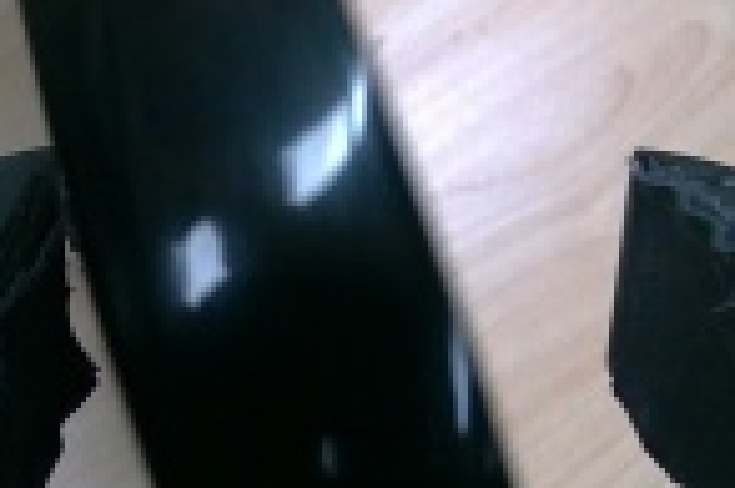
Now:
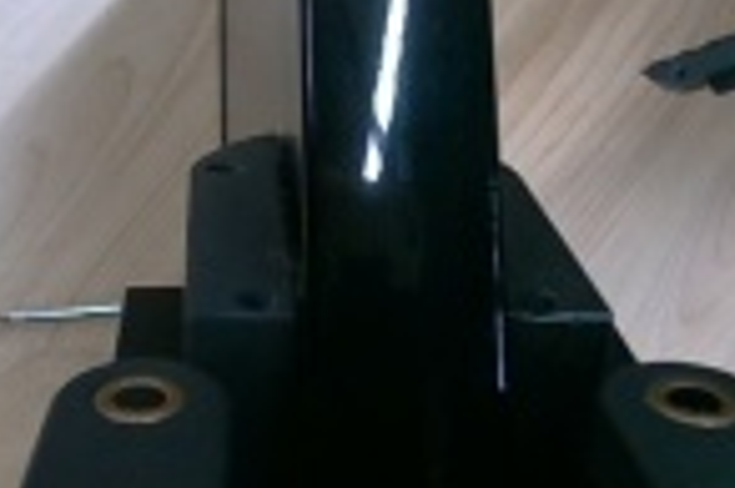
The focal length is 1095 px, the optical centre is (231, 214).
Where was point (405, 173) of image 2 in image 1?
moved
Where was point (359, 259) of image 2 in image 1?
moved
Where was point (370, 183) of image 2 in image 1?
moved
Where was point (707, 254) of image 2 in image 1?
out of view
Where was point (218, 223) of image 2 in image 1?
on the gripper
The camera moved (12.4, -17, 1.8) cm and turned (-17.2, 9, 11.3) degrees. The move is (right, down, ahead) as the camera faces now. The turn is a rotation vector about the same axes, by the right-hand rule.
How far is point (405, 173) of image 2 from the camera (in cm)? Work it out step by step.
Match in image 1: it moved, so can't triangulate
Depth by eye ~ 7.8 cm
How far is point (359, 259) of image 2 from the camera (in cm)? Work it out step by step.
Match in image 1: it moved, so can't triangulate
Depth by eye ~ 7.8 cm
